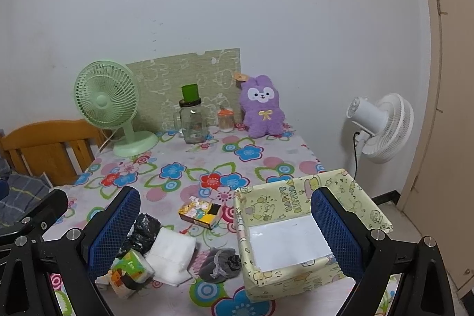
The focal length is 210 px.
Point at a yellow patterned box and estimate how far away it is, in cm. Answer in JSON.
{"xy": [262, 205], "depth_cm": 32.8}
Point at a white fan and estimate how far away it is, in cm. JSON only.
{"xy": [385, 121], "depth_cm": 63.4}
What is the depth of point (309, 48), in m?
0.730
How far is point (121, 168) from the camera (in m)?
0.587
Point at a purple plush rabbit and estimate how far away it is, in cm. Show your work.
Position in the image: (264, 117)
Edges: (244, 110), (278, 103)
Size in pixels = √((278 − 244)² + (110 − 103)²) = 35 px
Real size ≈ 11.9 cm
Depth = focal length × real size / size in pixels = 210 × 11.9 / 35 = 71.4 cm
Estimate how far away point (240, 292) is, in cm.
23.9
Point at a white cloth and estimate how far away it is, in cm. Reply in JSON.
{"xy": [171, 252], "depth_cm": 28.4}
